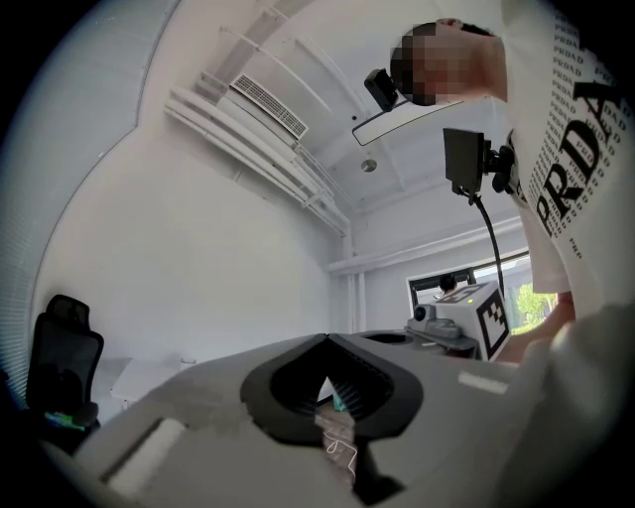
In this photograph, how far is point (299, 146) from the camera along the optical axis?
1.780 metres

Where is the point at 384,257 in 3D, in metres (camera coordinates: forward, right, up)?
(2.101, 0.945, -0.040)

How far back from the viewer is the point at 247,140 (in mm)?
1338

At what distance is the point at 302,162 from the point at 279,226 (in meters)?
0.973

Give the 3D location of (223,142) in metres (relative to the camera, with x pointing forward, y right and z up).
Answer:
(1.305, -1.108, 1.297)

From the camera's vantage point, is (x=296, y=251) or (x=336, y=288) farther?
(x=336, y=288)

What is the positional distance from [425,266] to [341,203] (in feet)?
5.996

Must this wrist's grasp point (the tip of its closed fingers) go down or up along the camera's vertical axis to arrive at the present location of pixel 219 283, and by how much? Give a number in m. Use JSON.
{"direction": "down", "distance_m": 0.232}

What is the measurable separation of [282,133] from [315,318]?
2542mm

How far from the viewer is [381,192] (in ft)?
8.835

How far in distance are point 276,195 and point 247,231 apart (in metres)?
0.836

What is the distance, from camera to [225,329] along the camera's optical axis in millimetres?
1233

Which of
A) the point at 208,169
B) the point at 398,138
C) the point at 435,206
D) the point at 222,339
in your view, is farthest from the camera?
the point at 435,206

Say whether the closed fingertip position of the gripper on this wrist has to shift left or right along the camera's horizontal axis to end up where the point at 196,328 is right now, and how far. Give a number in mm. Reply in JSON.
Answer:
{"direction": "left", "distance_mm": 1114}

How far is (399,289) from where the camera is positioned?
217.6 centimetres

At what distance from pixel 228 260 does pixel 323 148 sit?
2.079 m

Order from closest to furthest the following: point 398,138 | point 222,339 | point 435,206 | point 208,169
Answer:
1. point 222,339
2. point 208,169
3. point 398,138
4. point 435,206

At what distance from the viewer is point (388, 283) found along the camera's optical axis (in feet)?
7.522

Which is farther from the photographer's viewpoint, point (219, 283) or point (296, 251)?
point (296, 251)

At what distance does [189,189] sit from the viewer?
1.231m

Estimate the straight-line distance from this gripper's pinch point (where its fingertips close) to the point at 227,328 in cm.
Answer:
161.4

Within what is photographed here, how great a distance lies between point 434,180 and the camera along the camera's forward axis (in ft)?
7.216

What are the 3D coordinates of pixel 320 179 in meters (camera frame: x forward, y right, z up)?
(2.246, 0.013, 1.214)

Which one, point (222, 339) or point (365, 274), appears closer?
point (222, 339)

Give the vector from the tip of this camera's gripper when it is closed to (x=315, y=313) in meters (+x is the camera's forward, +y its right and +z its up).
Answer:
(2.094, -0.086, -0.841)

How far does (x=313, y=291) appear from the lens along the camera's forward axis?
2.296m

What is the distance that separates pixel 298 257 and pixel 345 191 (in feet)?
5.181
